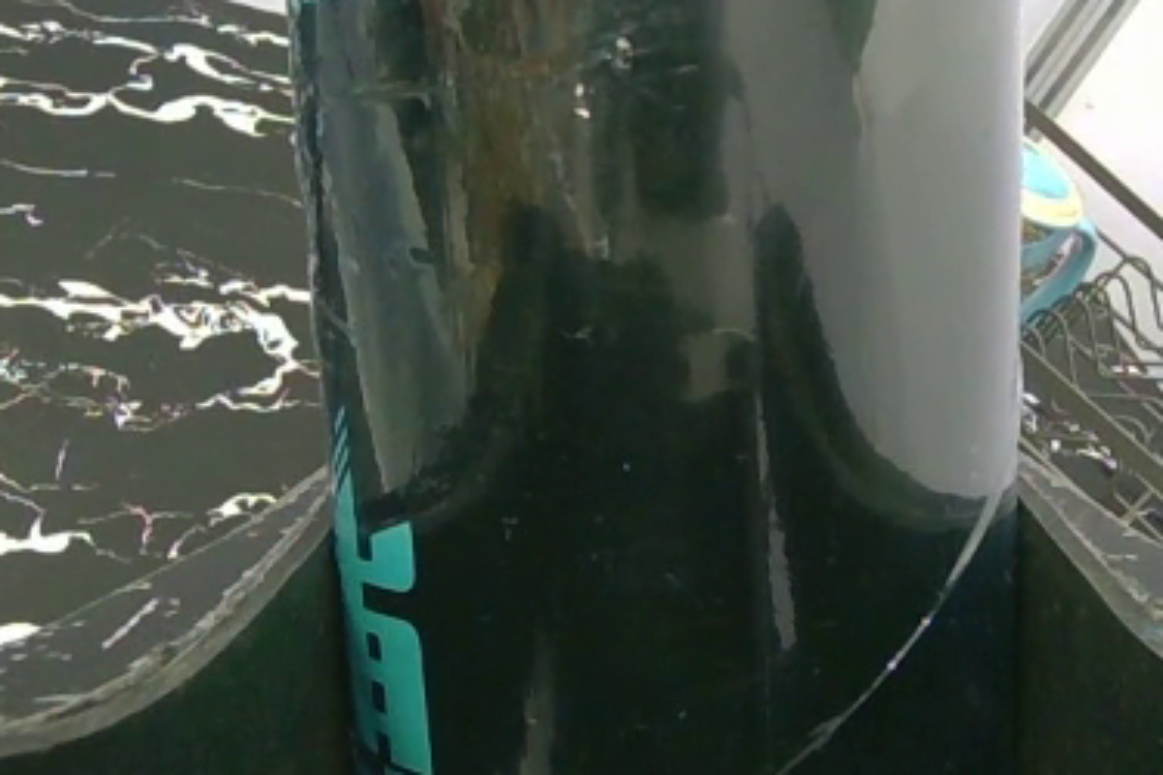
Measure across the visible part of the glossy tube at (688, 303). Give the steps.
True size ≈ 5.7 cm
Opposite edges: (317, 303), (1012, 303)
Size in the image = 1012 - 317 = 695 px
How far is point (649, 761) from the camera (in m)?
0.09
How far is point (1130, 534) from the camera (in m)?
0.11
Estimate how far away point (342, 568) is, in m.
0.10
